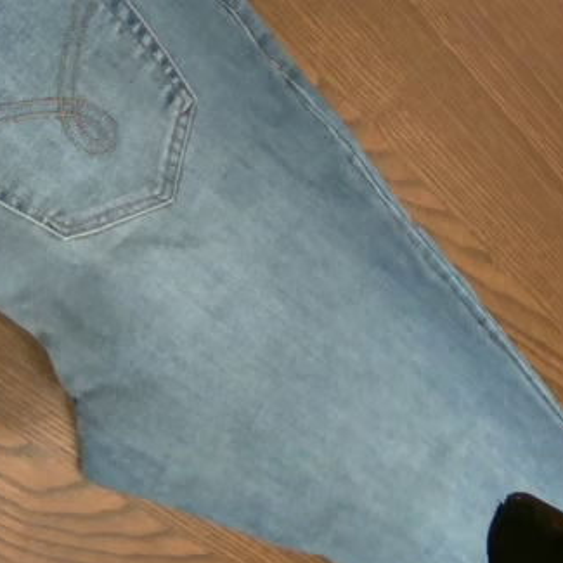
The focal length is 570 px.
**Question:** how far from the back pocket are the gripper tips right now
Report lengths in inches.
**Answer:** About 10.8 in

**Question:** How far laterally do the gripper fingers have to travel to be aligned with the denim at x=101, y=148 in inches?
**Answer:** Left by 2.8 in

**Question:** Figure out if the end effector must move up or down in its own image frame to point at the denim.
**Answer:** Up

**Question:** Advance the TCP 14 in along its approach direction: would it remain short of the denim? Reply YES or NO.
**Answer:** NO

